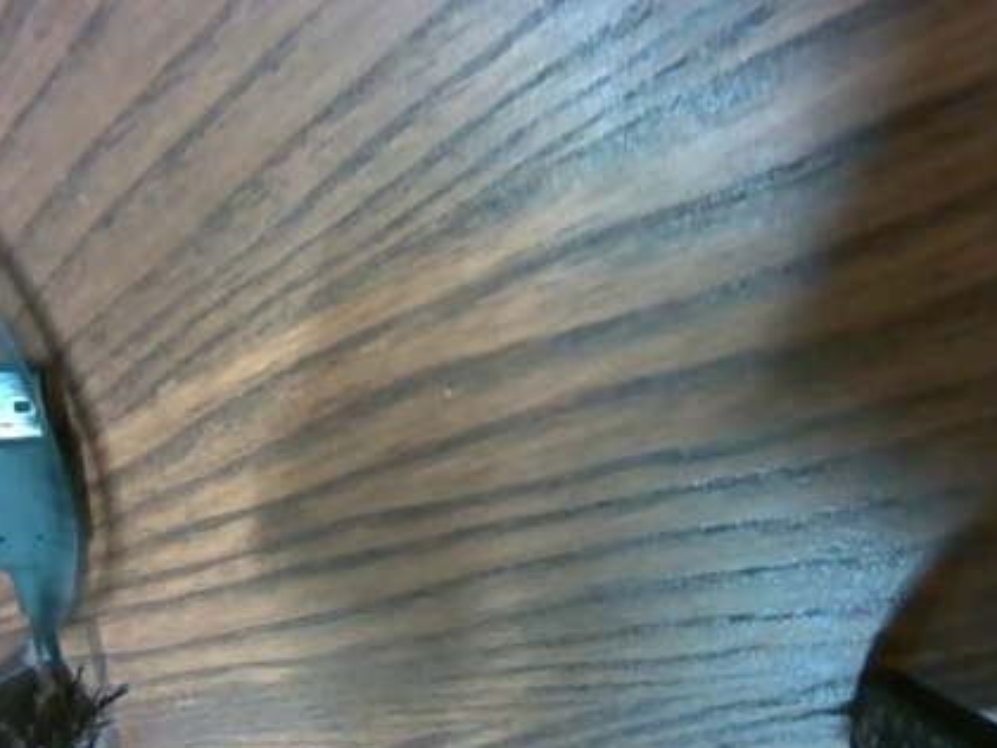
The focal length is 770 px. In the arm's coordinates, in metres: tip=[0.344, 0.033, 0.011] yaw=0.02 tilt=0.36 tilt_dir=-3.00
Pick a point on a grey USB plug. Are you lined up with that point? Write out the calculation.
Grey USB plug: at (10, 452)
Where the gripper would land: (533, 599)
Gap right in the picture ≈ -0.093 m
Gap up in the picture ≈ 0.009 m
Picture right, in the arm's axes = (cos(yaw), sin(yaw)) = (cos(0.02), sin(0.02)) = (1.000, 0.020)
Picture up, in the arm's axes = (-sin(yaw), cos(yaw)) = (-0.020, 1.000)
Move = gap right × picture right + gap up × picture up = -0.093 × (1.000, 0.020) + 0.009 × (-0.020, 1.000) = (-0.093, 0.007) m
Goal = tip + move = (0.344, 0.033) + (-0.093, 0.007) = (0.251, 0.040) m
Distance to move = √((-0.093)² + 0.007²) = 0.093 m
Lined up (within 0.02 m)? 0.093 ≥ 0.02, so no
